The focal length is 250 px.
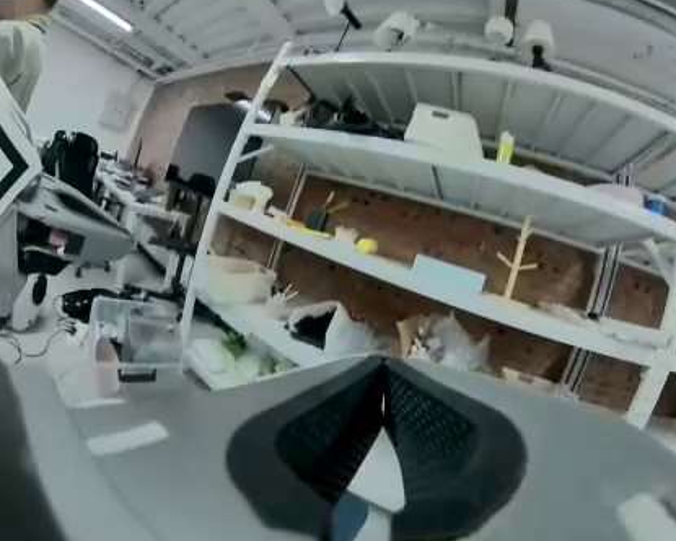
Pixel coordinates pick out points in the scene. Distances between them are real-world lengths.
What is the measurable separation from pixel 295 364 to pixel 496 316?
3.137 ft

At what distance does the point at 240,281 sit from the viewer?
1143 millimetres

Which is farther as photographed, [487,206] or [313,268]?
[313,268]

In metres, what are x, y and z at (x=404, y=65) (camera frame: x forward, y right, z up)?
(0.775, 0.243, 0.834)

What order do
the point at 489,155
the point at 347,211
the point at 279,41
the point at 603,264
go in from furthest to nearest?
the point at 279,41 → the point at 347,211 → the point at 489,155 → the point at 603,264

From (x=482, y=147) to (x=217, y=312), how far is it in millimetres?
2319

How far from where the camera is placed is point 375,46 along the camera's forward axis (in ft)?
4.605

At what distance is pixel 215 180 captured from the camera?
5.004ft

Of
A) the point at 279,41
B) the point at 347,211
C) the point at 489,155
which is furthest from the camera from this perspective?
the point at 279,41

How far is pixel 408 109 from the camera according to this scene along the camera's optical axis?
1.141m

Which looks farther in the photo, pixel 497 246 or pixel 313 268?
pixel 313 268

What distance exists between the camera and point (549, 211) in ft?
2.330

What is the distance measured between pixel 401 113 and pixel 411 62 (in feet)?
1.604

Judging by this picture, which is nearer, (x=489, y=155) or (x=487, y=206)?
(x=487, y=206)

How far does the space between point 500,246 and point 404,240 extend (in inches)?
21.69

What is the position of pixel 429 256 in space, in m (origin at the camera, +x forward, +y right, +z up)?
(1.324, 0.513, 0.072)

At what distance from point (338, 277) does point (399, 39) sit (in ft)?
4.544

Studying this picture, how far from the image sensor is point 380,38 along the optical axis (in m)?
0.879

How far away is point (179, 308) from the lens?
1.973 m

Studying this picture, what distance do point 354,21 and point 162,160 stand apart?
304.4 cm

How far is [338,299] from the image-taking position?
158.9 cm

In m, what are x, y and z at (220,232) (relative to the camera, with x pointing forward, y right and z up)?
(2.130, -1.046, 0.317)

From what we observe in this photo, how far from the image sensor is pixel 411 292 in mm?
1373
